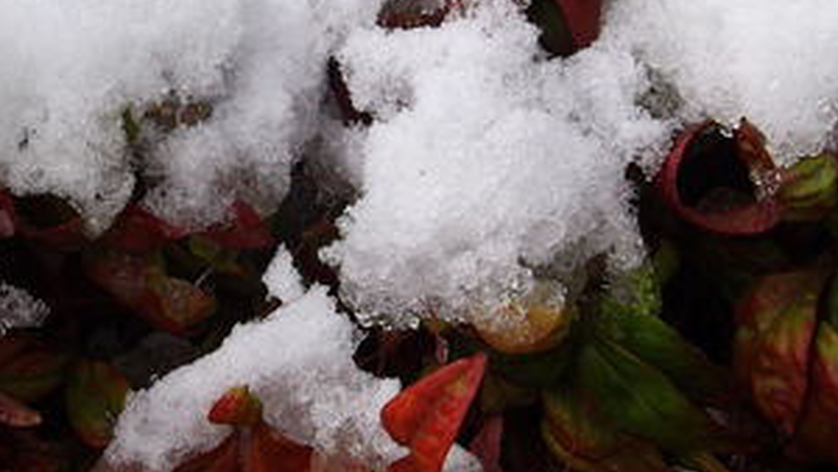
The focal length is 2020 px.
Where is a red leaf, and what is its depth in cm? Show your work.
Pixel: (777, 342)
Endpoints: (772, 420), (789, 272)
Size in the image = sqrt((789 - 772)^2 + (420 - 272)^2) = 149 px
Real size ≈ 3.3 cm
Distance = focal length * real size / size in the image = 2020 * 3.3 / 149 = 44.7 cm
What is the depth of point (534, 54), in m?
0.468
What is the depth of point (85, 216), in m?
0.449
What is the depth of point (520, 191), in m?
0.444
